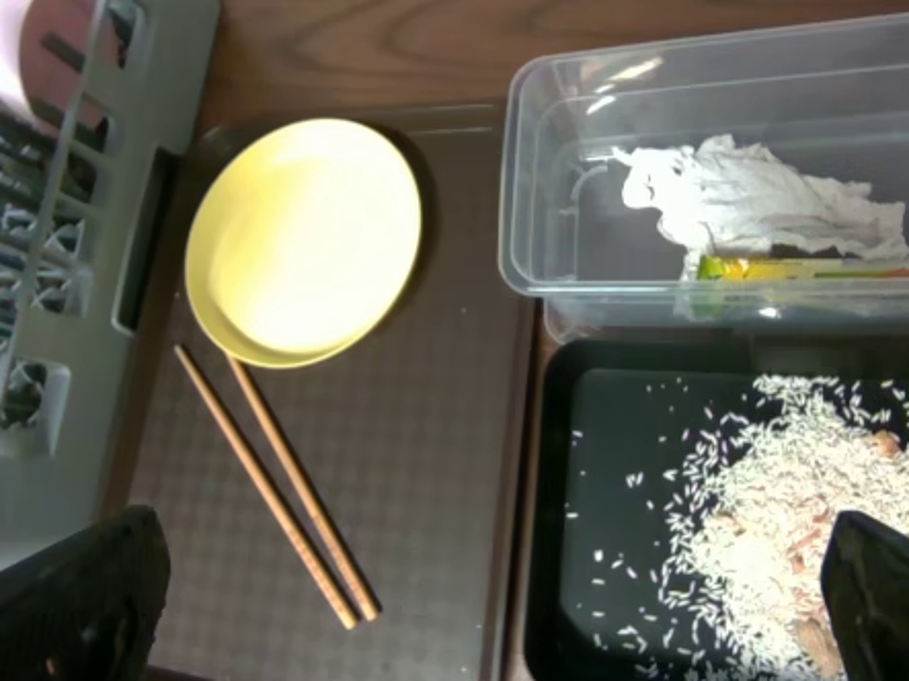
Is my hand nearer to the yellow plate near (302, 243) or to the shallow black tray near (600, 405)?
The shallow black tray.
